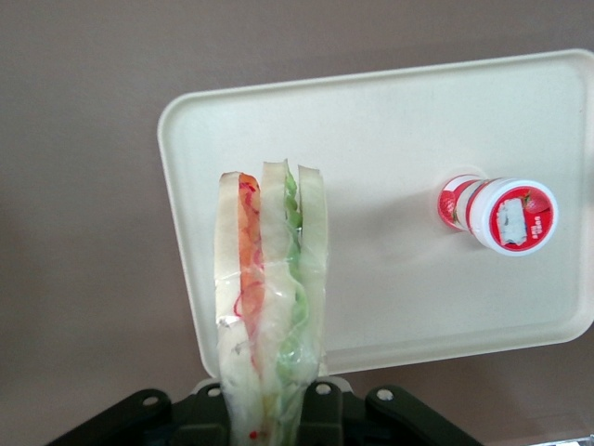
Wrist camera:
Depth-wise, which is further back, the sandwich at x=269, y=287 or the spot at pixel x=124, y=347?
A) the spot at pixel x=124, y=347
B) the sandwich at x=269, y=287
A
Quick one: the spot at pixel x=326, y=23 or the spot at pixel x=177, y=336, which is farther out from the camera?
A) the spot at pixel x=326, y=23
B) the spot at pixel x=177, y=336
B
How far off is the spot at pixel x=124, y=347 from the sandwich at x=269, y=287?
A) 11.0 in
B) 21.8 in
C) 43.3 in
A
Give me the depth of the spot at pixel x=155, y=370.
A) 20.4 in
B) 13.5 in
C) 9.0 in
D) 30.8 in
B
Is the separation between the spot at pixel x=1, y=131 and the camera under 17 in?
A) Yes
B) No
A
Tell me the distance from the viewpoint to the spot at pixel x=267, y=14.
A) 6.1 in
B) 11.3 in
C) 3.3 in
B
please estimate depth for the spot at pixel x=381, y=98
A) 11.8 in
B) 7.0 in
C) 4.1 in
A
